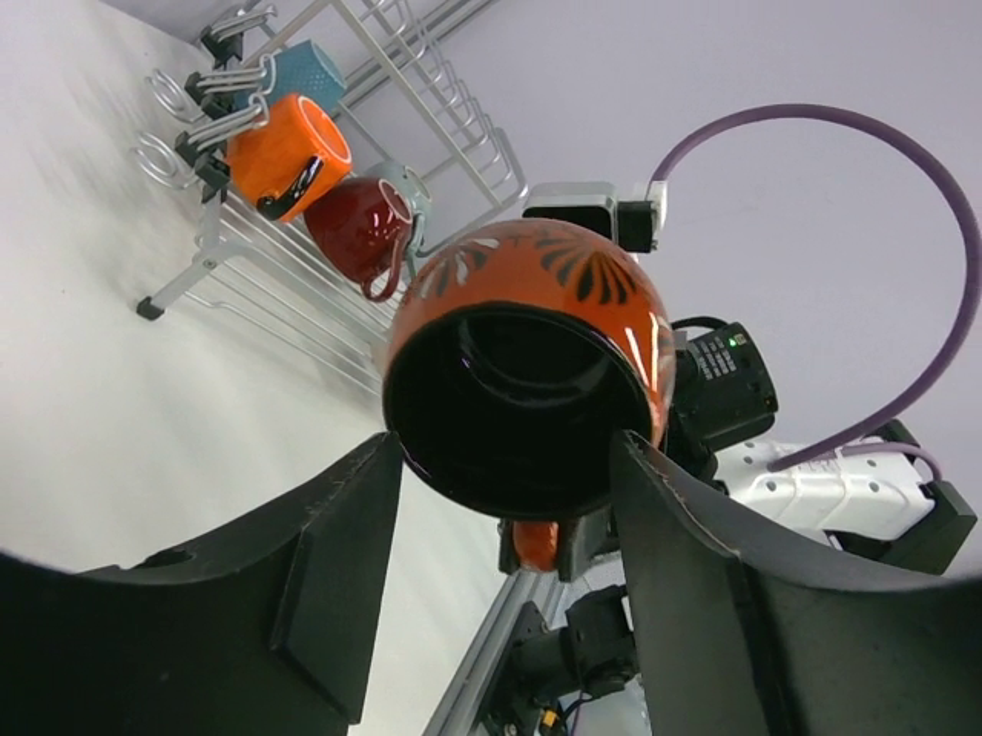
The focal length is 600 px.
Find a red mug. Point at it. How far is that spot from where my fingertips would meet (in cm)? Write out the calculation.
Where the fingertips would meet: pixel (502, 446), depth ≈ 14.9 cm
Red mug: pixel (359, 223), depth ≈ 61.4 cm
Forward = object depth - fingertip depth = 61.4 - 14.9 = 46.5 cm
Right of the fingertips ≈ -14.4 cm
Down from the fingertips ≈ -16.9 cm
Straight-line distance = sqrt(forward^2 + right^2 + down^2) = sqrt(46.5^2 + (-14.4)^2 + (-16.9)^2) = 51.5 cm
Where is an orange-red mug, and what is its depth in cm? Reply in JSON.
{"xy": [287, 161], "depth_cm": 51.9}
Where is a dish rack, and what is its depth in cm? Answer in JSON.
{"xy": [322, 313], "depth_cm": 63.5}
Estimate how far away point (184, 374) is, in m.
0.431
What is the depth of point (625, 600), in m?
0.589
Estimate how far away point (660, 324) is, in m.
0.157
